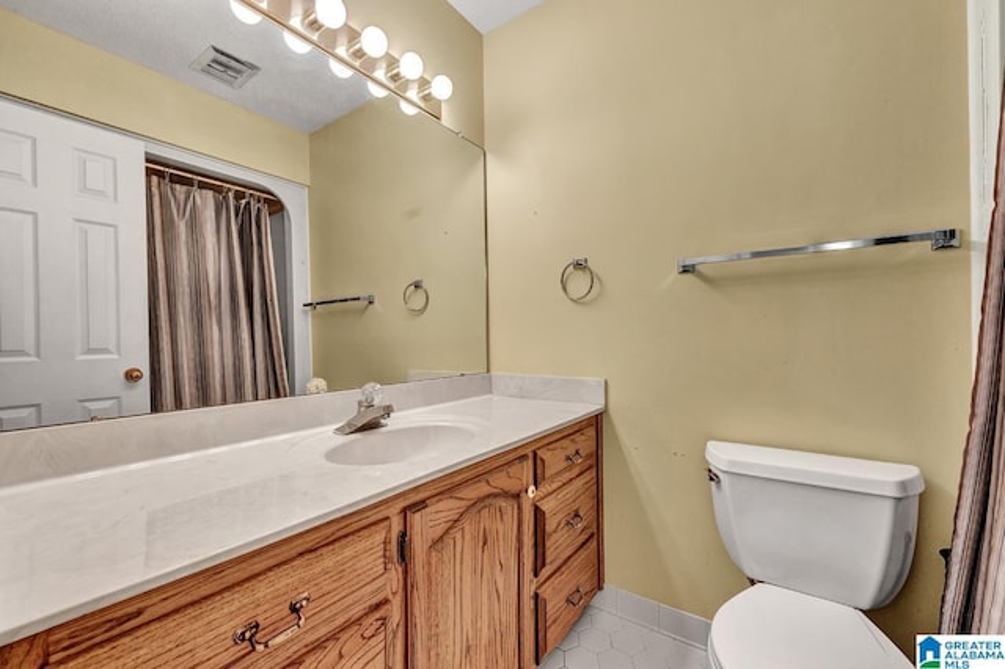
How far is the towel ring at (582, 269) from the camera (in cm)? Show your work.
Edges: (578, 258), (578, 303)
Real size ≈ 17.4 cm
Size in the image = 303 - 258 = 45 px
Focal length ≈ 410 px
Depth = focal length × real size / size in the image = 410 × 17.4 / 45 = 158.5 cm
